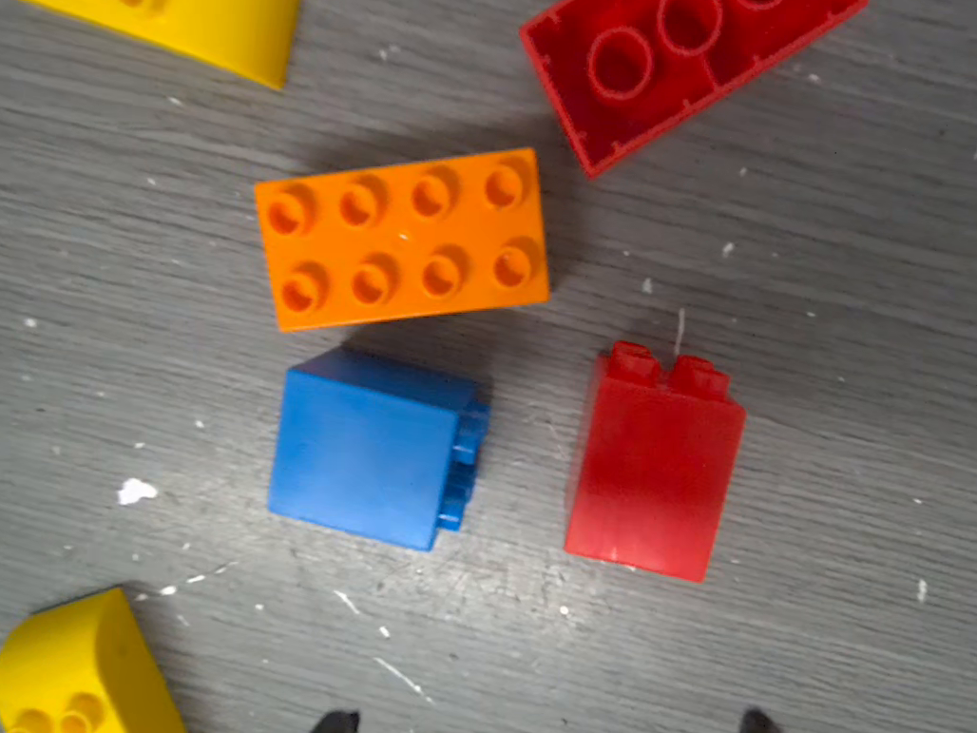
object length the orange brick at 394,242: 0.06 metres
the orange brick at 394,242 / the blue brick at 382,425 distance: 0.04 metres
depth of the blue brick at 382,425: 0.14 metres
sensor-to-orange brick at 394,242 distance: 0.14 metres
